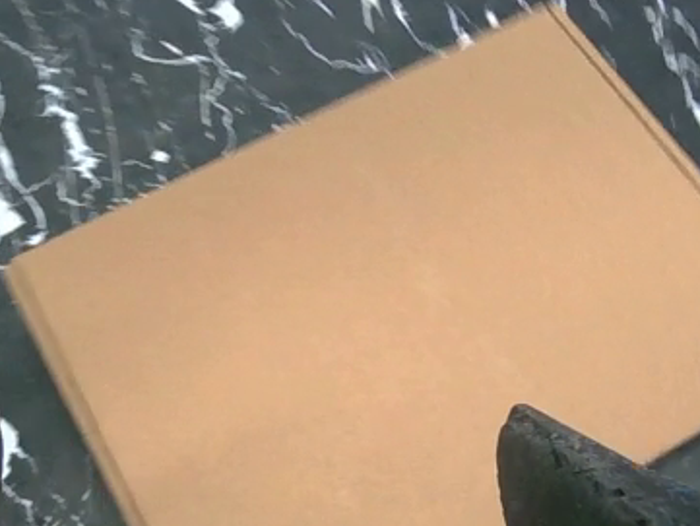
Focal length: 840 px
**Question:** dist pixel (571, 501) to pixel (14, 193)?
A) 33.9 cm B) 17.6 cm
**Answer:** A

**Question:** Depth of pixel (652, 400) from the viewer?
A) 52.9 cm B) 31.0 cm
**Answer:** B

**Question:** Estimate the distance between the camera and pixel (571, 501).
A) 4.0 cm B) 5.7 cm C) 11.8 cm D) 8.2 cm
**Answer:** C

